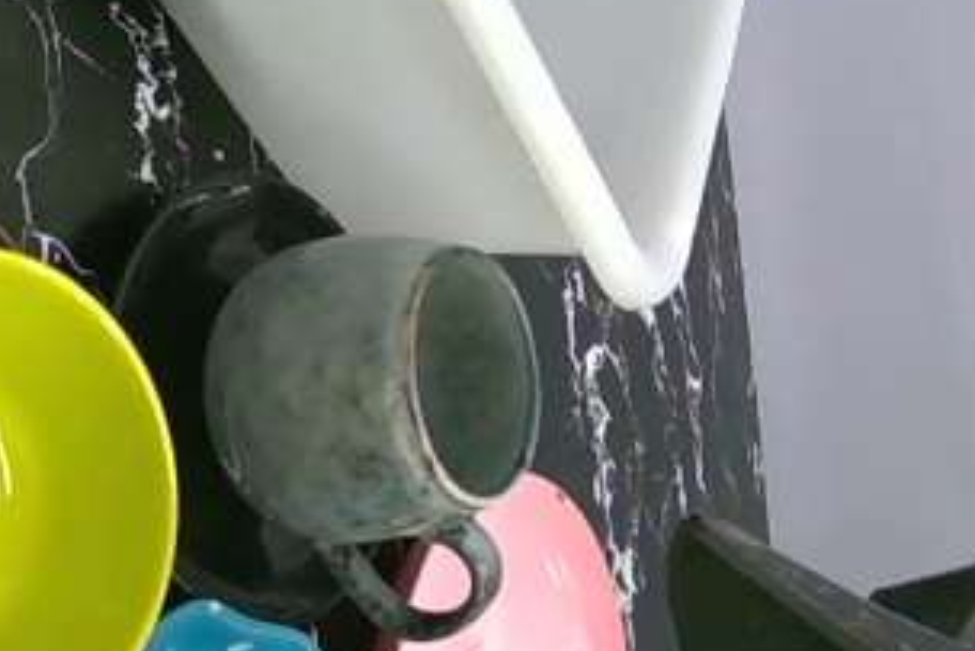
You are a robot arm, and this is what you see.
Is the black saucer near (242,559)'s pixel x-coordinate less than half the image width?
yes
If you guide a person sharing the camera's view toward the black saucer near (242,559) by clock directions, with 12 straight ahead, is it closer to 9 o'clock or 3 o'clock?
9 o'clock
